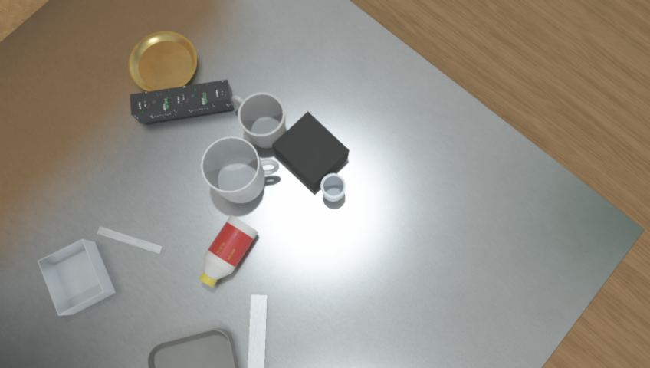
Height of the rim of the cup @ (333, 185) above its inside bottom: 5.5 centimeters
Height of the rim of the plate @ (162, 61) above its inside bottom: 1.4 centimeters
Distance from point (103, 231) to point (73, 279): 10.0 centimeters
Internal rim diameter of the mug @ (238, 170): 9.4 centimeters
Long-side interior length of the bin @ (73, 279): 10.1 centimeters
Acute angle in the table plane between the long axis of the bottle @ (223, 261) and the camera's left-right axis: 59°
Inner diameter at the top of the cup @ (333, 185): 3.7 centimeters
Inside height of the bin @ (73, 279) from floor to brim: 4.6 centimeters
